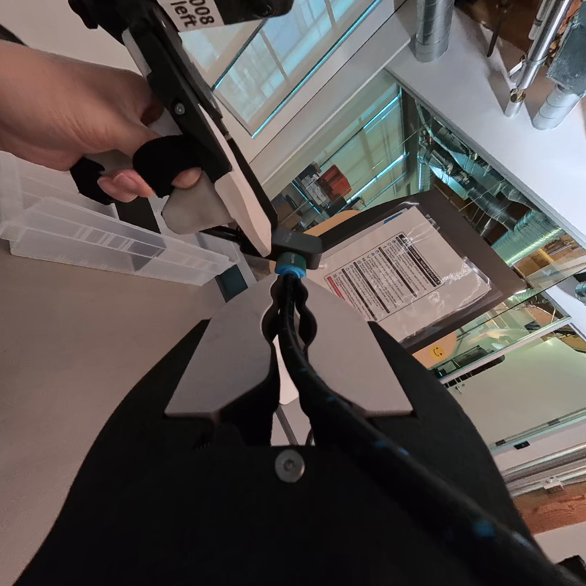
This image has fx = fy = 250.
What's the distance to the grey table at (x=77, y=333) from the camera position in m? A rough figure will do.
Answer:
0.3 meters.
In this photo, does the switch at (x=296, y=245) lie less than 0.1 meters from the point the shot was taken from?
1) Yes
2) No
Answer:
2
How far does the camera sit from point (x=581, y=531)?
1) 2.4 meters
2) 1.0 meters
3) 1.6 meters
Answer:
1
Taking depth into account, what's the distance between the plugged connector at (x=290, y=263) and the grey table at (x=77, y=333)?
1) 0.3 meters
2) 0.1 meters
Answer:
1
